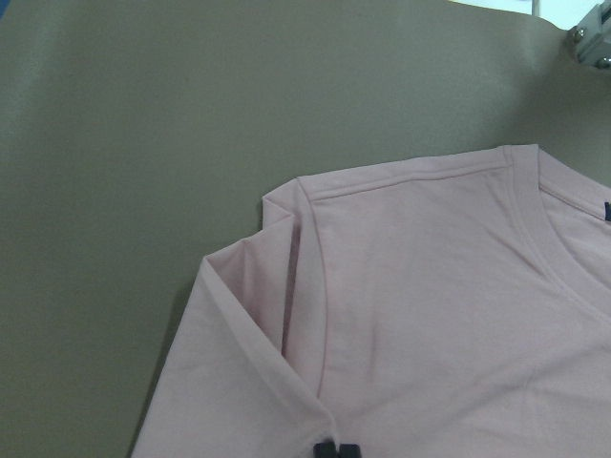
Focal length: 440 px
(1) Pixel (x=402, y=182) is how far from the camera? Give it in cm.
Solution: About 26.2 centimeters
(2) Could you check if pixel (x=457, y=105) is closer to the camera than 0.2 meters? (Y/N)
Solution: N
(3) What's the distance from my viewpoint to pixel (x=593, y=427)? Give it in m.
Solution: About 0.229 meters
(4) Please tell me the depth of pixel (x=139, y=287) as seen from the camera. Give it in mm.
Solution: About 223 millimeters
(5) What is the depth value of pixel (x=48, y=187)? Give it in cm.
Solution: About 23.4 centimeters
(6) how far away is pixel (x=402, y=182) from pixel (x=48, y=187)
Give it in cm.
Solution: About 19.5 centimeters
